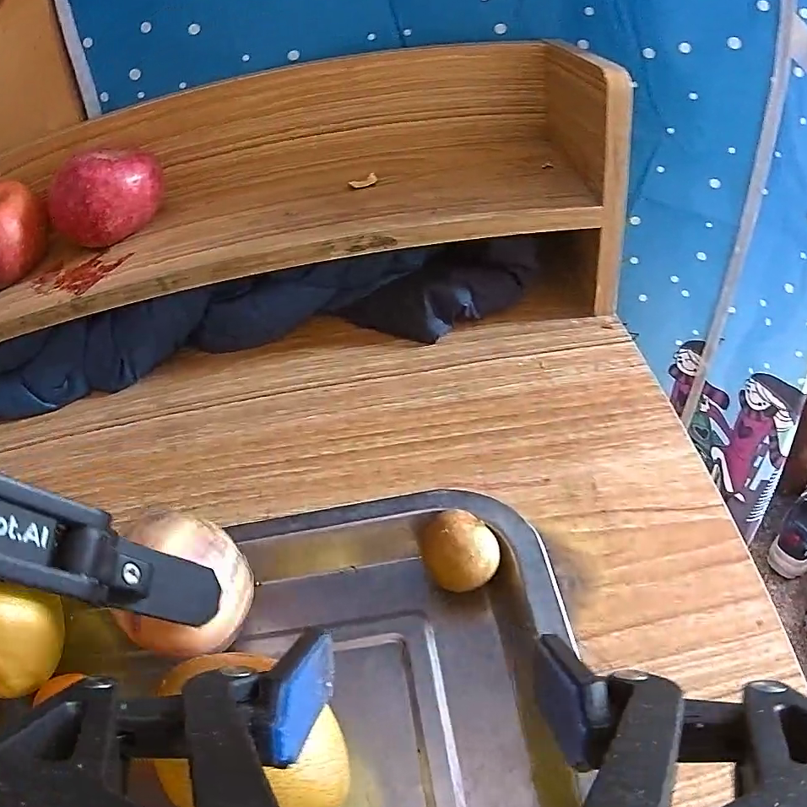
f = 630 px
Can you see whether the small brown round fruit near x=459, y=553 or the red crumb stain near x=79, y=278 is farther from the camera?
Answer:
The red crumb stain.
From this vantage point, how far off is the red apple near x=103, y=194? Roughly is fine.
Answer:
28 centimeters.
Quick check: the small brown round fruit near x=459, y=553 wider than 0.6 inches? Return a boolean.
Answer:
True
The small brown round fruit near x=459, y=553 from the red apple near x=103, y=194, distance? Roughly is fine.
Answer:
27 centimeters.
